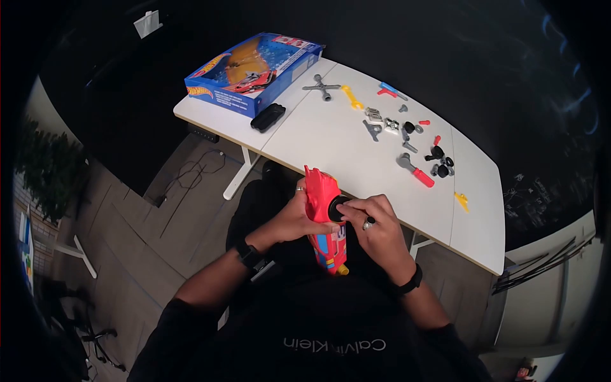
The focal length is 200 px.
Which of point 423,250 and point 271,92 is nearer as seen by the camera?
point 271,92

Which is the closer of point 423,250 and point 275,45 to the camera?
point 275,45

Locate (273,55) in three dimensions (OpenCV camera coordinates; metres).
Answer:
(-0.160, -0.593, 0.671)

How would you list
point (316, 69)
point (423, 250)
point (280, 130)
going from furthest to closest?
point (423, 250)
point (316, 69)
point (280, 130)

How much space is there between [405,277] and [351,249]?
134 mm

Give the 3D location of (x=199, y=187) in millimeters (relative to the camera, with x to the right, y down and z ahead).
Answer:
(-744, -45, 1158)

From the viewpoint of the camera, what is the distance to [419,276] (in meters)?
0.292

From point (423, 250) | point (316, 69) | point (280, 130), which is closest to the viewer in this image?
point (280, 130)

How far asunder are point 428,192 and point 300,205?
0.389 metres

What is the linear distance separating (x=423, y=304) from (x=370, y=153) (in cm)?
41.5

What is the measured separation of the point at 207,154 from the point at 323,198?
1266 mm

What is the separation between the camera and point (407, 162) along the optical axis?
518mm

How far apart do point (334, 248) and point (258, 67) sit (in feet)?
2.256

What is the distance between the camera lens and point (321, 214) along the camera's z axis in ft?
1.119

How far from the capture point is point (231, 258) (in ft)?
1.049

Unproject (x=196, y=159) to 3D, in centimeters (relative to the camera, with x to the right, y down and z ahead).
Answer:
(-83.0, -24.9, 122.7)

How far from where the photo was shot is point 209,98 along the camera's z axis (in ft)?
1.703

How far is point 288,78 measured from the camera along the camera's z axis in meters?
0.575

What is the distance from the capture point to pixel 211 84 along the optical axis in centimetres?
46.6

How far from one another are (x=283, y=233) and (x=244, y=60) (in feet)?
2.293

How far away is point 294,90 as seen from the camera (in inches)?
23.56

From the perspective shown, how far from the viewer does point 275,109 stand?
0.525 metres
